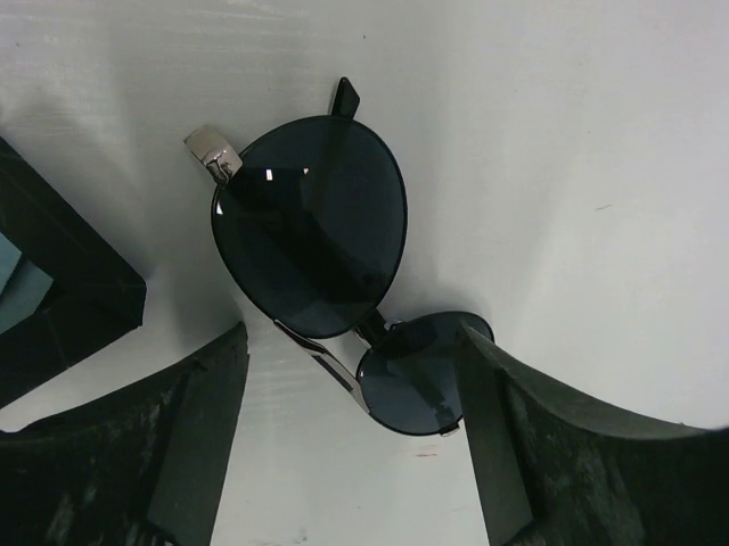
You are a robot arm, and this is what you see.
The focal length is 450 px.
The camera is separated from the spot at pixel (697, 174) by 17.7 cm.
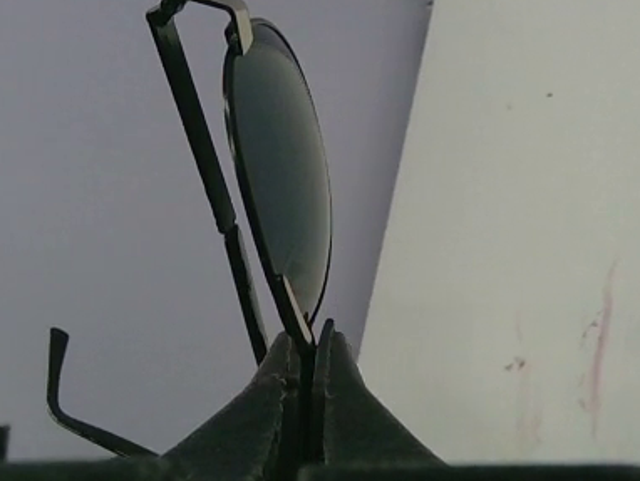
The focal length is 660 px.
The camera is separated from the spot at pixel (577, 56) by 51.1 cm.
